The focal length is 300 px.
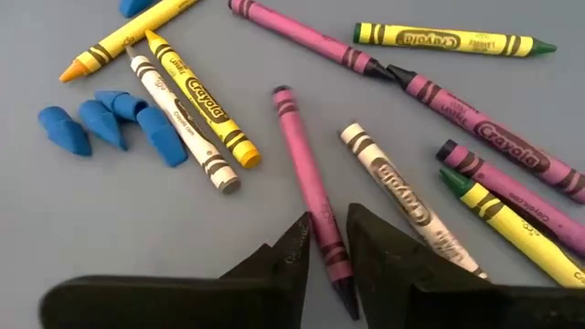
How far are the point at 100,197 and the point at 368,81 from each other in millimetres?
122

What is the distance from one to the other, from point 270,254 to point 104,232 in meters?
0.079

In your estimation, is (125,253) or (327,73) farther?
(327,73)

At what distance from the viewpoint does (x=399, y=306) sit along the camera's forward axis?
64 mm

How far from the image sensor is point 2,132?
0.128 metres

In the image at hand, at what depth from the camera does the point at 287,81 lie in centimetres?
13.3

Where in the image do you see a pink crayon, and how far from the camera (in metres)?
(306,183), 0.110 metres

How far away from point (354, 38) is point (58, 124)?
0.133m

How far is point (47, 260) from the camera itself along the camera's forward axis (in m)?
0.107

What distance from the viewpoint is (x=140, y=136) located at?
12.5 centimetres

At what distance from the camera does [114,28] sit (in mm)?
150

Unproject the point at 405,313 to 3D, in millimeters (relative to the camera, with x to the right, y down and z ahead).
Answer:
(23, 30, 61)

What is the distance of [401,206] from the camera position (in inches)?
4.21

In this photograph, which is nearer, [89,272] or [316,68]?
[89,272]

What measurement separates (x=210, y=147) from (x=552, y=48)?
0.512 feet

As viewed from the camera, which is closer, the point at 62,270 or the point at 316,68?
the point at 62,270

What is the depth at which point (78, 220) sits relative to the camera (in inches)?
4.42

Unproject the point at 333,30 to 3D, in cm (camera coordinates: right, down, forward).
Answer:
(1.9, -6.7, 14.4)
